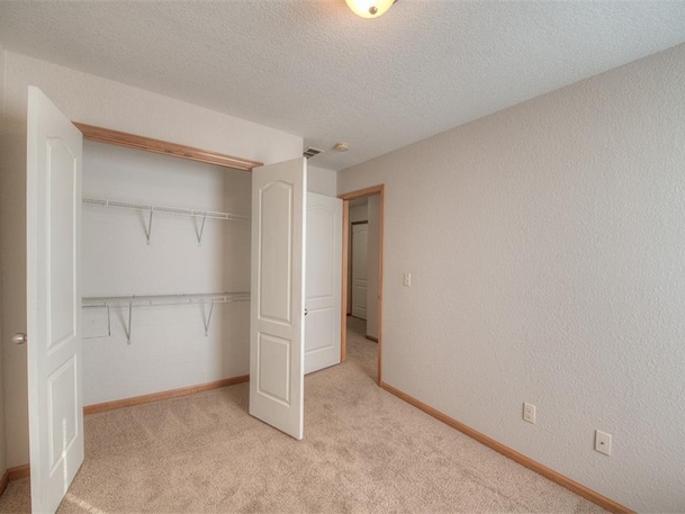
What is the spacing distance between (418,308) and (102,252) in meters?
2.75

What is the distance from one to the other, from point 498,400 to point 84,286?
3.31m

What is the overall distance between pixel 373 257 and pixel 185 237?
2.92 meters

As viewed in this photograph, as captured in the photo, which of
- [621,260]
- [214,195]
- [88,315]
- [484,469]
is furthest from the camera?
[214,195]

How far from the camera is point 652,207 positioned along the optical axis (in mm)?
1480

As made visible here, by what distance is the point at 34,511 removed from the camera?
51.7 inches

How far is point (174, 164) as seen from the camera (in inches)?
108

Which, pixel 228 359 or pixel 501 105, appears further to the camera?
pixel 228 359

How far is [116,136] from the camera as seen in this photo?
1931 millimetres

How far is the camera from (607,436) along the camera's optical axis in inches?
63.3

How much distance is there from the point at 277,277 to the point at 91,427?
1774 mm

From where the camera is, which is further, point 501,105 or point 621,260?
point 501,105

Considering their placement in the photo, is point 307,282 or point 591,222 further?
point 307,282

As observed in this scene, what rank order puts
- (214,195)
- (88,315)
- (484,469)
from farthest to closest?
(214,195)
(88,315)
(484,469)

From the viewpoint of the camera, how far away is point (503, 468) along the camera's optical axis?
1899mm

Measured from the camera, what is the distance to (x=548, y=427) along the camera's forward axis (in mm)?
1837

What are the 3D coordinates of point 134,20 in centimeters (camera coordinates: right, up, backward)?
(-99, 112, -141)

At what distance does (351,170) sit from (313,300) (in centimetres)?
164

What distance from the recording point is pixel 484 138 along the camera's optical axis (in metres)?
2.21

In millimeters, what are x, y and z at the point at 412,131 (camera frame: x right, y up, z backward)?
(602, 1083, -2515)

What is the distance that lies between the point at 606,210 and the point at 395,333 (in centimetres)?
192

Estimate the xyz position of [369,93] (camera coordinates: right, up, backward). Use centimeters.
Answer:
(18, 110, -197)

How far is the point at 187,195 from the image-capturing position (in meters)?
2.82
